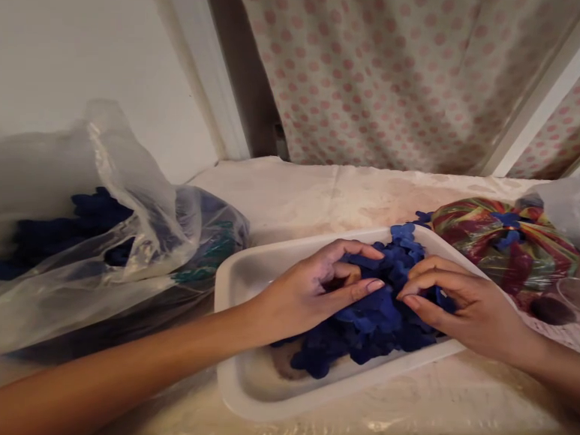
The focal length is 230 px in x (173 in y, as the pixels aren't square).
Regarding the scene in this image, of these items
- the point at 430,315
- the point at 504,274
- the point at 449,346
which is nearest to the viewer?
the point at 430,315

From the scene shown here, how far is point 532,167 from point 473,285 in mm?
934

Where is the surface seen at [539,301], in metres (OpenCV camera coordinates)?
(0.319, 0.144, 0.221)

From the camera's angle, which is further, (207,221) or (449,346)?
(207,221)

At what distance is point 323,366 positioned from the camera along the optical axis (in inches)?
8.34

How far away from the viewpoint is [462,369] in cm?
18.9

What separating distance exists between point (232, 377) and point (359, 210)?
15.83 inches

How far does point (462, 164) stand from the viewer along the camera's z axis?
0.74 meters

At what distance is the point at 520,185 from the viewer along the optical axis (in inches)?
21.19

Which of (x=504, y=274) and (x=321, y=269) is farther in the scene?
(x=504, y=274)

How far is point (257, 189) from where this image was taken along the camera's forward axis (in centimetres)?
58.7

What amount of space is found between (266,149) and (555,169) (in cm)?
103.2

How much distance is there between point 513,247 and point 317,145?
699mm

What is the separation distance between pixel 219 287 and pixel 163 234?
0.280 feet

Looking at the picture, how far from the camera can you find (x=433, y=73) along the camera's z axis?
56.7 centimetres

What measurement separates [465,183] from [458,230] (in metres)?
0.41

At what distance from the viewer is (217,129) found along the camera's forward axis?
2.393 ft

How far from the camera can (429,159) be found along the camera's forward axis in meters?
0.77

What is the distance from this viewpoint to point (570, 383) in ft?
0.35

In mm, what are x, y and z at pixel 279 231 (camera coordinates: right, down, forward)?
(-16, 35, 440)

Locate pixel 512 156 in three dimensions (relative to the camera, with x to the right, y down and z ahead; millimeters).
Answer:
(620, -237, 552)

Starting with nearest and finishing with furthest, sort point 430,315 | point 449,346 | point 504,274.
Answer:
1. point 430,315
2. point 449,346
3. point 504,274

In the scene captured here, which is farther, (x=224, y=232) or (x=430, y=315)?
(x=224, y=232)
